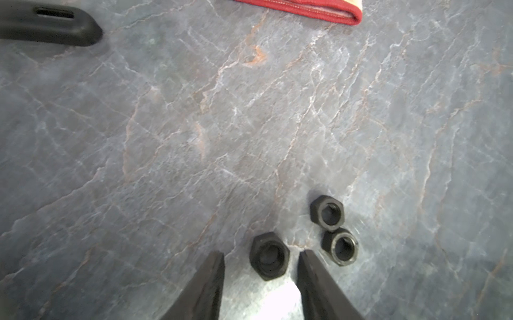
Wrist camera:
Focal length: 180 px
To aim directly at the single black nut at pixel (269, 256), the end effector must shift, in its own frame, down.
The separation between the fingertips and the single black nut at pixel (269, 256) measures 3.1 cm.
